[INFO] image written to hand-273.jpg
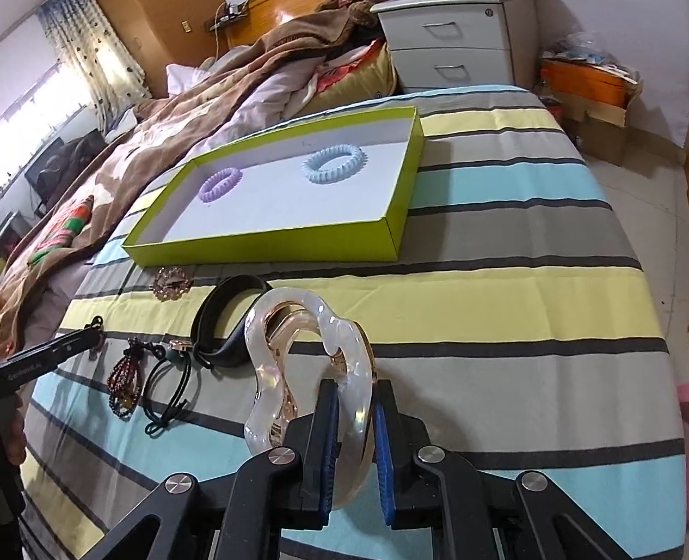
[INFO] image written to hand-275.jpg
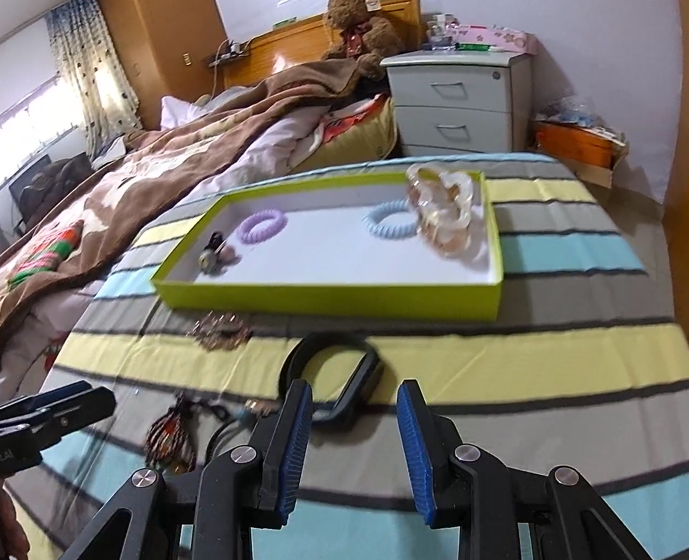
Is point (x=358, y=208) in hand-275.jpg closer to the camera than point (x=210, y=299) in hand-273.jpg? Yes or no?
no
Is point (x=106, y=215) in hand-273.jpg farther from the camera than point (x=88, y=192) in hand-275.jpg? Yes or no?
no
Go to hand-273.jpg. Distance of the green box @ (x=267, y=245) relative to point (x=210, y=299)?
roughly 2.1 in
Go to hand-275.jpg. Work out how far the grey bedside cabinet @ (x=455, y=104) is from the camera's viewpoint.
roughly 33.5 in
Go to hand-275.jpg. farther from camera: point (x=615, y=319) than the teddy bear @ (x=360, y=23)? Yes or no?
no
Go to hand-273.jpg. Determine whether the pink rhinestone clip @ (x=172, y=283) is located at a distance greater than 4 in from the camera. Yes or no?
yes
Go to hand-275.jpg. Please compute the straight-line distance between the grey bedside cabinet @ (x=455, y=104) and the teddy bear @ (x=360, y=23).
roughly 20.6 in
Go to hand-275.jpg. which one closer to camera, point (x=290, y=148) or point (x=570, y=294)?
point (x=570, y=294)
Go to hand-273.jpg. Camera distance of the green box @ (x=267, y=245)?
roughly 8.5 in
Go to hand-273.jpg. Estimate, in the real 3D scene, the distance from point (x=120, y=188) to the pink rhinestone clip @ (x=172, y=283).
roughly 25.6 in
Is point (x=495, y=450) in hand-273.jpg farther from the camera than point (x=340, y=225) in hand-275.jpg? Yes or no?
no
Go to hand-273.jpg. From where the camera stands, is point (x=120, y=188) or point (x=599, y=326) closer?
point (x=599, y=326)
